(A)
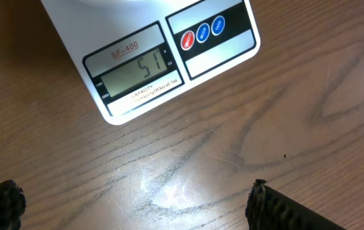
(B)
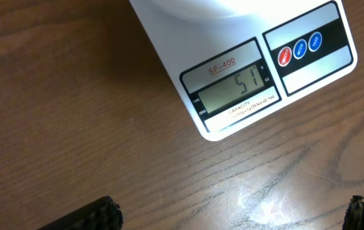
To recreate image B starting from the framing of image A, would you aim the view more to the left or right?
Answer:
left
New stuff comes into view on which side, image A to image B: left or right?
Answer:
left
